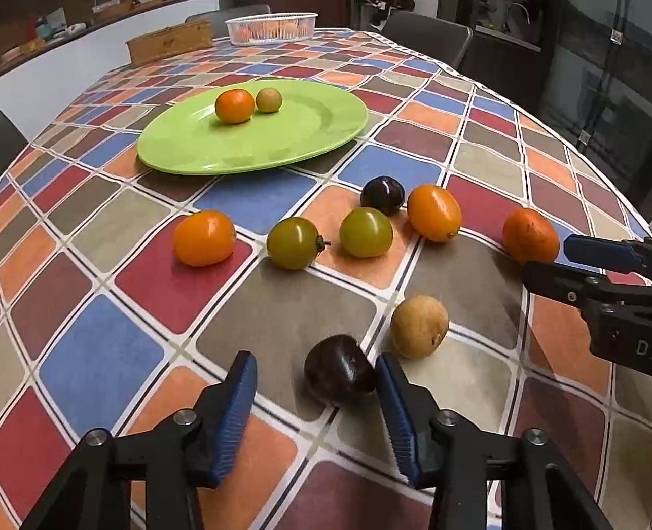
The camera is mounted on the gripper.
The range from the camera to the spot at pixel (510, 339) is 139 mm.
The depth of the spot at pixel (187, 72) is 484 mm.
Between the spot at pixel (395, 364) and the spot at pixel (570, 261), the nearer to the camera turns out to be the spot at pixel (395, 364).
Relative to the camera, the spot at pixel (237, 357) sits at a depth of 110 mm.
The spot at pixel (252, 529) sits 83 mm from the camera.
